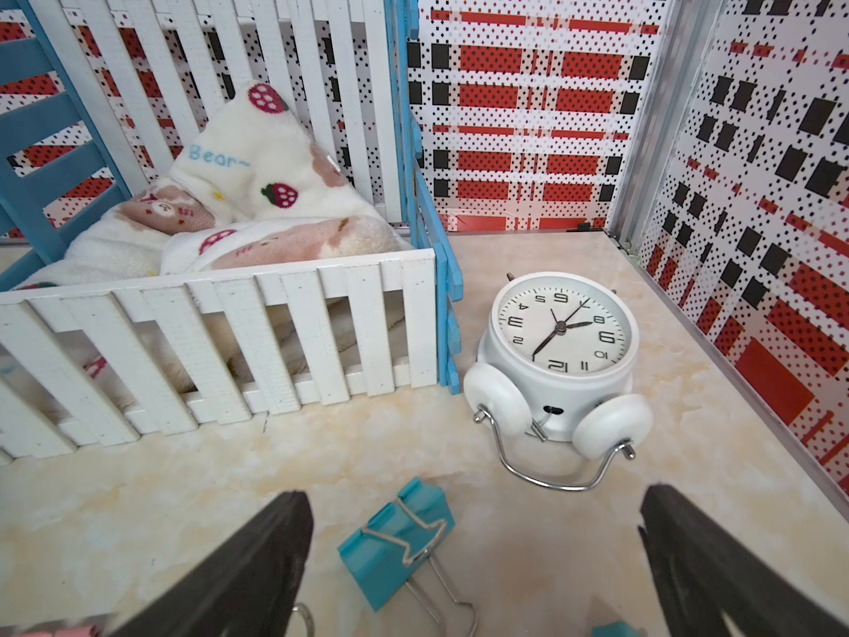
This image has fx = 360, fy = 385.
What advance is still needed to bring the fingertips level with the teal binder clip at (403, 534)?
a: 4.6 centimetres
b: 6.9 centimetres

a

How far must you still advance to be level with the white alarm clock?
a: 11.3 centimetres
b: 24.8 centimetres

a

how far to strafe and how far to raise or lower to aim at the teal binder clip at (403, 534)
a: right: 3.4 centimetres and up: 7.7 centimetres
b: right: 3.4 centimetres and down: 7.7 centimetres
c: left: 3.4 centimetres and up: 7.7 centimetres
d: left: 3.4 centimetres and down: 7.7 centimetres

d

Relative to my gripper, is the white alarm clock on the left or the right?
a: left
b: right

b

